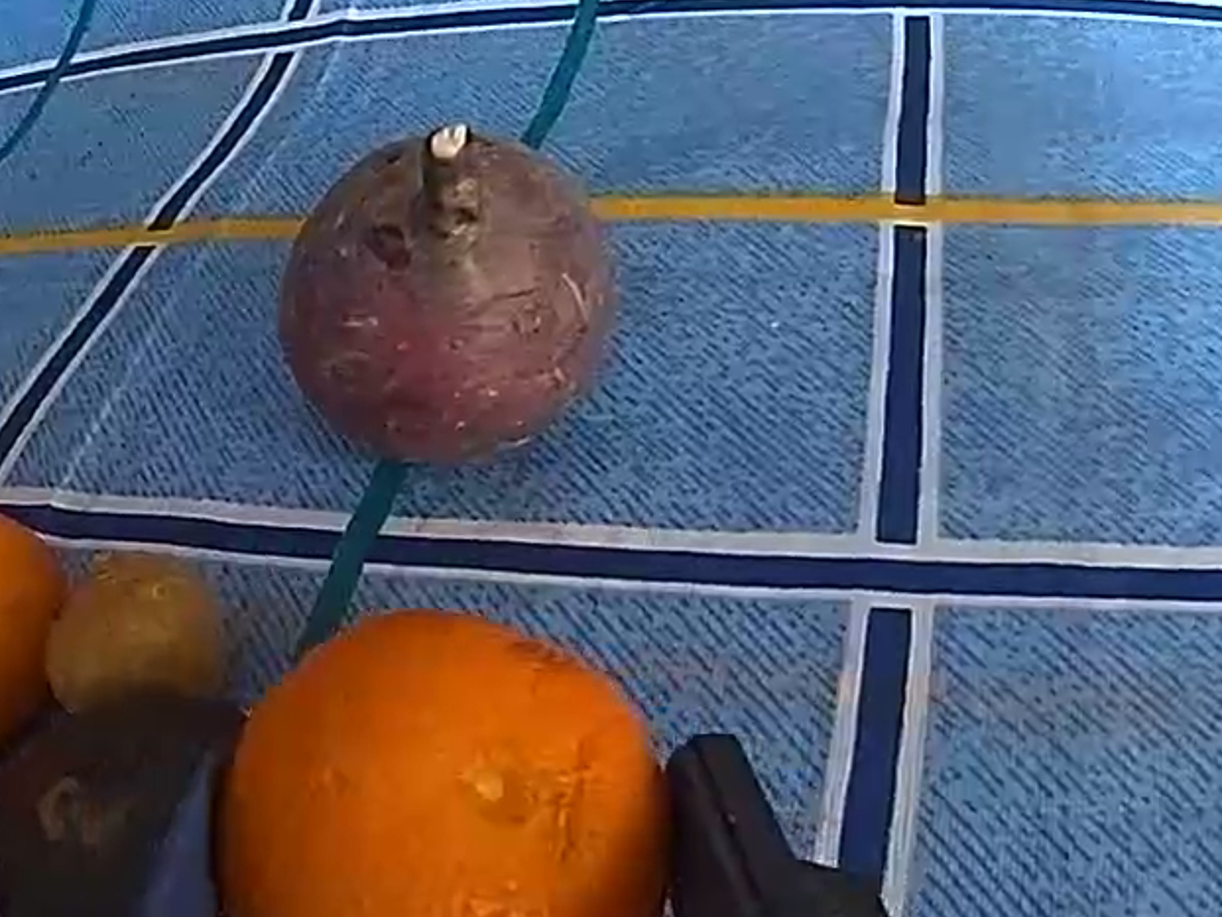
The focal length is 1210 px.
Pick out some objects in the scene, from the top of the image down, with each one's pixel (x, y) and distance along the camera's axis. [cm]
1. purple round vegetable: [453, 292]; 15.9 cm
2. small brown fruit: [136, 622]; 15.4 cm

